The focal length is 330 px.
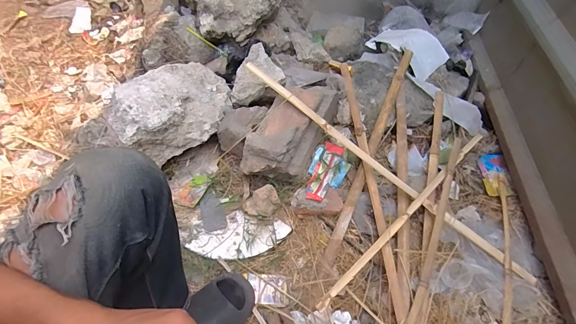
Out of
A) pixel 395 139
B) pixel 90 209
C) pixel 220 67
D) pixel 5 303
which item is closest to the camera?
pixel 5 303

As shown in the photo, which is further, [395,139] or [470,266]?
[395,139]

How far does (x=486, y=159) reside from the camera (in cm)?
102.3

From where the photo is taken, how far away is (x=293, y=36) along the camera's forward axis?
1204 mm

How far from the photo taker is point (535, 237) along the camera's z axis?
86.6cm

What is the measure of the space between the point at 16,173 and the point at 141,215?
29.44 inches

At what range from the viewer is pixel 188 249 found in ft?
2.696

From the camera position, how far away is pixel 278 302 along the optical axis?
772mm

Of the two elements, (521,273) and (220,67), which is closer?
(521,273)

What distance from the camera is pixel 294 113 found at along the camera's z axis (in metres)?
0.888

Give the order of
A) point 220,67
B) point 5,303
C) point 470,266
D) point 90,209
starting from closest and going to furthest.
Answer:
point 5,303 → point 90,209 → point 470,266 → point 220,67

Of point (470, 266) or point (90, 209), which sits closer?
point (90, 209)

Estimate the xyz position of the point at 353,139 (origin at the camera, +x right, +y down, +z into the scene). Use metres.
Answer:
(0.204, -0.070, 1.013)

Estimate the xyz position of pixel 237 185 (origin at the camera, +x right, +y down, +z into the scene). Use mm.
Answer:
(-139, 64, 909)

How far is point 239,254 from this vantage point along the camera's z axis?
81.8cm

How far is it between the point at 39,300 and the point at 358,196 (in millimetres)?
736

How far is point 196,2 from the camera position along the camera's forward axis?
3.790ft

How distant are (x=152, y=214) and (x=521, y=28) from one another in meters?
1.229

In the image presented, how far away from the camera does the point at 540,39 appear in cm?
95.3

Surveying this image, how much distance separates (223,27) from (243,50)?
0.397ft

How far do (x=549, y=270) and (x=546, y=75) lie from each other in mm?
528

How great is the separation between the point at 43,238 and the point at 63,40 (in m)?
1.146

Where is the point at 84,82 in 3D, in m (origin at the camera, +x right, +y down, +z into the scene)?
(-0.678, -0.264, 1.092)
